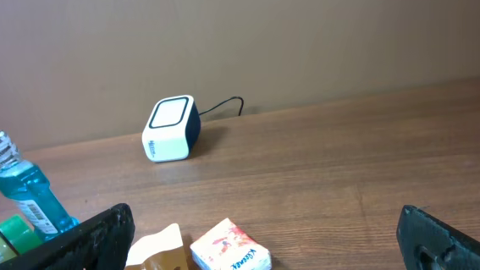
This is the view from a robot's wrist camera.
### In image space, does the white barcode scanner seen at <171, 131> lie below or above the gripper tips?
Above.

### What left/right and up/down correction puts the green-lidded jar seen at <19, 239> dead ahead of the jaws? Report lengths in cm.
29.6 cm to the left, 19.8 cm down.

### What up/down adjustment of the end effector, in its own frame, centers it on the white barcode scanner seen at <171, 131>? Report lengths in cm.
16.2 cm down.

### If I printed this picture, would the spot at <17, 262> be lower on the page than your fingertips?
Yes.

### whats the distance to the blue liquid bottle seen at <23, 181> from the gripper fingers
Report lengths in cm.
34.8 cm.

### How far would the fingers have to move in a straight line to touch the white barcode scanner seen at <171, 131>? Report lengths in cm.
44.4 cm.

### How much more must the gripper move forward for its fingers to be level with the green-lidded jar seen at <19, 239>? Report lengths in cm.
16.2 cm.

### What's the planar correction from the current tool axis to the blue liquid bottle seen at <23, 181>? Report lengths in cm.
27.4 cm to the left, 12.2 cm down.

